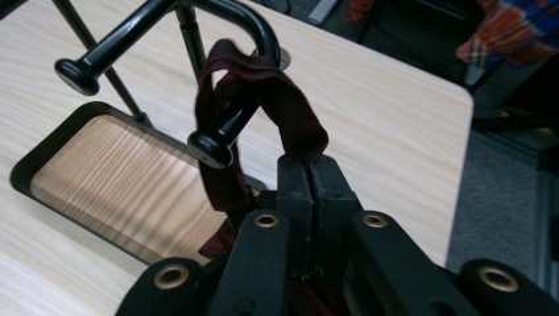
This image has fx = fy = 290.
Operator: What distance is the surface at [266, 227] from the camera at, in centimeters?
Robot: 6.9 cm
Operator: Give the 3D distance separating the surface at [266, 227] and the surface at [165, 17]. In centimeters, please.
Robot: 39.2 cm
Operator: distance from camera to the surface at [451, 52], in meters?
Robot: 1.339 m
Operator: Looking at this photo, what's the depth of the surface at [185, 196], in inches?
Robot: 10.2 in
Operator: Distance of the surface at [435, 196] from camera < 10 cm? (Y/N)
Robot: N
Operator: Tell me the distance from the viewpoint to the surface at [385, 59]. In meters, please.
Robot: 0.377 m
